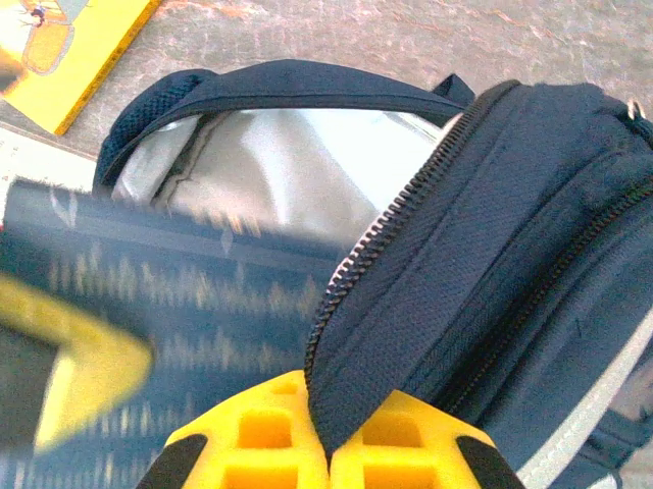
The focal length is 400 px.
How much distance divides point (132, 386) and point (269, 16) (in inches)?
12.98

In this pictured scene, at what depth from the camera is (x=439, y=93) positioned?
0.35 m

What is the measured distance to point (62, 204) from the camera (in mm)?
126

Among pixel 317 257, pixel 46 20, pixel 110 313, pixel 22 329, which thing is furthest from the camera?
pixel 46 20

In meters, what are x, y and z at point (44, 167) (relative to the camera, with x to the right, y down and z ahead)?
(-0.261, -0.067, 0.361)

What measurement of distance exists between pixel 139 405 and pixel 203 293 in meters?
0.05

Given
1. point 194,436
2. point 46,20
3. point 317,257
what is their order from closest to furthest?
point 194,436 < point 317,257 < point 46,20

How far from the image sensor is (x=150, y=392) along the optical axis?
0.16 meters

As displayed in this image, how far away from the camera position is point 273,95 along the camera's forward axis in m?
0.22

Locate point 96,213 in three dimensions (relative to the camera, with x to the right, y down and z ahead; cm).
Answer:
(-7.7, -0.9, 13.1)

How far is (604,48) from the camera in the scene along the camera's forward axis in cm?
35.7

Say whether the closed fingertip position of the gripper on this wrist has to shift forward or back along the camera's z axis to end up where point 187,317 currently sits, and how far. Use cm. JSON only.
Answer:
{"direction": "forward", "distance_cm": 5.9}

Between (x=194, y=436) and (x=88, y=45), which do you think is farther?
(x=88, y=45)

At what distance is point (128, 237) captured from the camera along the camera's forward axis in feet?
0.45

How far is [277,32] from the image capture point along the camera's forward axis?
0.36 meters

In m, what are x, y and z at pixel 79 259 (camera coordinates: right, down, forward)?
(-0.084, 0.006, 0.133)

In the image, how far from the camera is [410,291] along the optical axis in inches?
2.91

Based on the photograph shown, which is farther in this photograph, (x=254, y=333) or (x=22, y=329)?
(x=254, y=333)

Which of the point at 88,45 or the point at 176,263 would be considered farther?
the point at 88,45

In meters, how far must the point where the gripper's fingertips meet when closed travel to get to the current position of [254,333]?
0.08

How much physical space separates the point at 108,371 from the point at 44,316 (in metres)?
0.03

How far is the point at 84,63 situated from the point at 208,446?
1.288 feet

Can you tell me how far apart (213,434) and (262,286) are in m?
0.10

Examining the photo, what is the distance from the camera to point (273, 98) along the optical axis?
0.735 feet

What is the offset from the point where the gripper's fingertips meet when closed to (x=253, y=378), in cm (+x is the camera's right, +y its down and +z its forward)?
(-3.3, 2.4, 7.7)

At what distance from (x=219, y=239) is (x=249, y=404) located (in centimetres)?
8.5

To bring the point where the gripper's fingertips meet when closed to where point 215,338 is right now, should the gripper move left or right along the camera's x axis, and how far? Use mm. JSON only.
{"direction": "left", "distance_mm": 46}
